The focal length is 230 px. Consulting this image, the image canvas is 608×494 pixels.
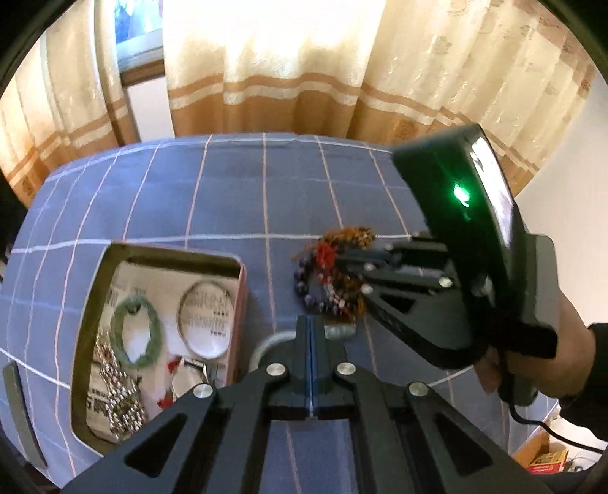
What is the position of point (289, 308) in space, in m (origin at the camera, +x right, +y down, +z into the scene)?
(-0.016, 0.044, 0.218)

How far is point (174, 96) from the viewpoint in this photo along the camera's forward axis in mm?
439

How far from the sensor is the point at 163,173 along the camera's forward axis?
0.889 ft

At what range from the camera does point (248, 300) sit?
214 millimetres

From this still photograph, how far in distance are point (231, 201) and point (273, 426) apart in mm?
245

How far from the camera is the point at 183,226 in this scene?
0.785ft

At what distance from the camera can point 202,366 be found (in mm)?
176

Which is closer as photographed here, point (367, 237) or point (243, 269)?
point (243, 269)

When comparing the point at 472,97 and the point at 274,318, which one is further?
the point at 472,97

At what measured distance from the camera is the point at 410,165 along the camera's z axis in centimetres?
7.1

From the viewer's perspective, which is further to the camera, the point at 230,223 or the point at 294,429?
the point at 230,223

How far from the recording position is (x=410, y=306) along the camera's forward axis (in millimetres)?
113

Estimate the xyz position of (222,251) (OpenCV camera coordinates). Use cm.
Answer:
(-8.7, -1.1, 23.4)

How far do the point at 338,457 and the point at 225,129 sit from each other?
0.737 meters

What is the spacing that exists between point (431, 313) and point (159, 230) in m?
0.273

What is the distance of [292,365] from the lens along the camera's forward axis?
8.2 centimetres

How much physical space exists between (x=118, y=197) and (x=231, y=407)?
331 millimetres

